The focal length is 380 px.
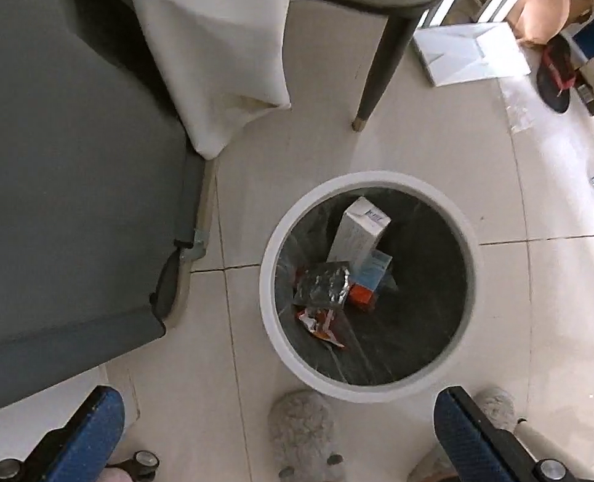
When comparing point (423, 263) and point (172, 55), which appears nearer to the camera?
point (172, 55)

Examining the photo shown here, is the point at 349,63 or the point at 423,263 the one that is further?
the point at 349,63

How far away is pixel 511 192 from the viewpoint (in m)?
0.660

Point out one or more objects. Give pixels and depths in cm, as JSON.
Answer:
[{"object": "chair", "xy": [387, 67], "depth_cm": 41.9}, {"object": "silver foil pack", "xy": [324, 283], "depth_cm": 50.4}, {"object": "white cloth", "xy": [207, 3], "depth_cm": 26.6}, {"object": "tall white carton", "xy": [357, 228], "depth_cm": 42.4}, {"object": "round white bin", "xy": [370, 394], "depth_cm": 38.5}]

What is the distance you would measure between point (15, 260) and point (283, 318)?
0.286 m

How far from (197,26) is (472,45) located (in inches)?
24.32

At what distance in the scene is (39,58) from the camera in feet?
0.674

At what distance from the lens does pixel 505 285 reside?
65.1 cm

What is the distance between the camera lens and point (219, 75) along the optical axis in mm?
413

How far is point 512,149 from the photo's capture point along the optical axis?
0.665 metres

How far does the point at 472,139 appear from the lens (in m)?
0.667

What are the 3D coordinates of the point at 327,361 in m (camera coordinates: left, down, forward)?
(-0.039, 0.148, 0.444)

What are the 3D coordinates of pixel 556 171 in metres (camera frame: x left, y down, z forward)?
(-0.560, -0.163, 0.660)

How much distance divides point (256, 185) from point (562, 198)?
0.646 meters

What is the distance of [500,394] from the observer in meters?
0.630

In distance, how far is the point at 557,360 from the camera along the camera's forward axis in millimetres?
639

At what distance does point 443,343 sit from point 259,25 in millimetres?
391

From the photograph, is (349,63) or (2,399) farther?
(349,63)
